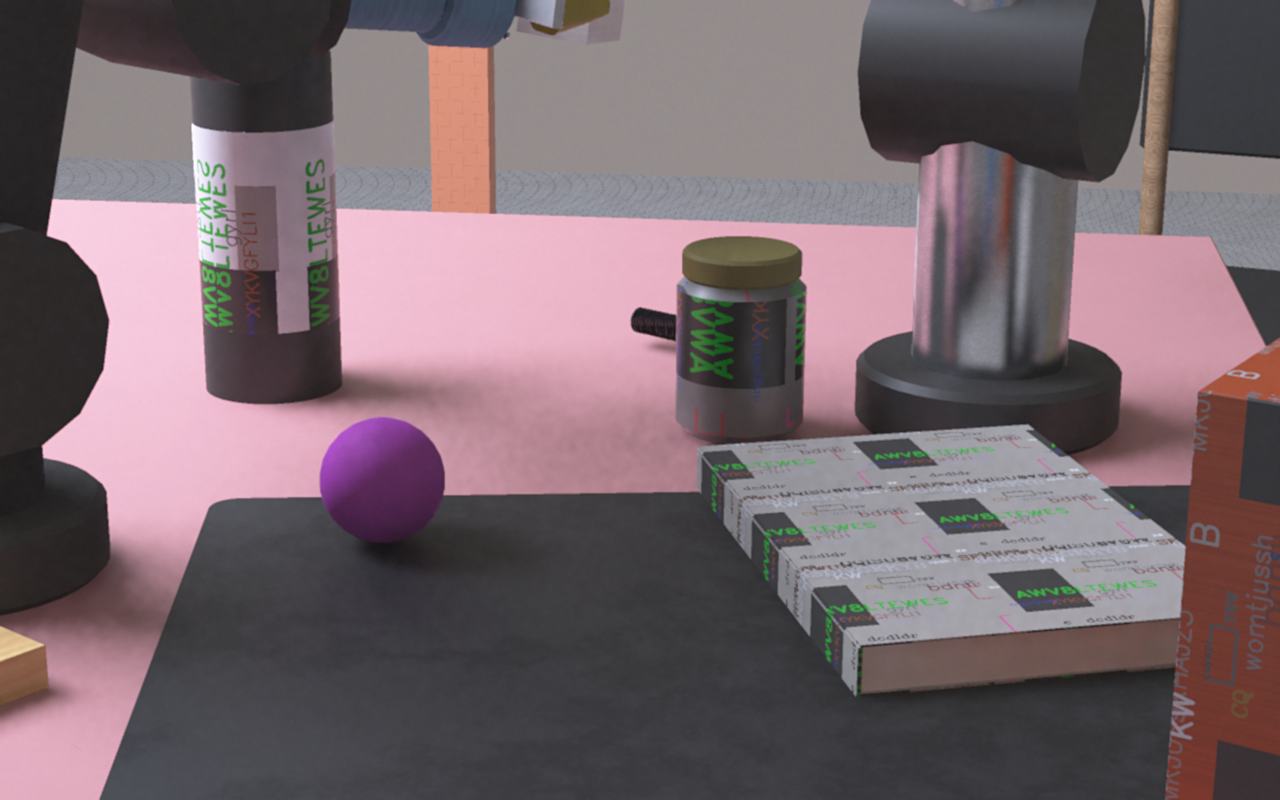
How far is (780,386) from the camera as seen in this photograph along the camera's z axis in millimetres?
1166

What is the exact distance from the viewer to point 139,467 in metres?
1.135

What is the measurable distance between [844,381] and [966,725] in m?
0.461

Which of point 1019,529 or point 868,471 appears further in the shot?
point 868,471

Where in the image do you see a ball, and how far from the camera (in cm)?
(382, 480), 99.7 cm

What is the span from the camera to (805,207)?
517.4cm

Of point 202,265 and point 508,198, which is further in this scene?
point 508,198

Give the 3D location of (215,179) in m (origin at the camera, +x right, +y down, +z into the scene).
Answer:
(-0.227, -0.118, 1.209)

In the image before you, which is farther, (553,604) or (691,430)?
(691,430)

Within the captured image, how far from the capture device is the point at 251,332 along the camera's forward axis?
4.026ft

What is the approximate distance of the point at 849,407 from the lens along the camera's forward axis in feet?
4.065

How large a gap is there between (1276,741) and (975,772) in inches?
4.41

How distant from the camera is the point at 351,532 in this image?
3.328ft

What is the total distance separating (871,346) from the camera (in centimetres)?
122.8

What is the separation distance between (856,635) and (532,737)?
0.438 ft

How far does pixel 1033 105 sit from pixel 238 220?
42.3 centimetres

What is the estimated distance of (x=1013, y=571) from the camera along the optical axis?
3.081 ft

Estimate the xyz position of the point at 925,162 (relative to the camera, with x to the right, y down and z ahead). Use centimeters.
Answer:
(14.7, -12.2, 116.4)
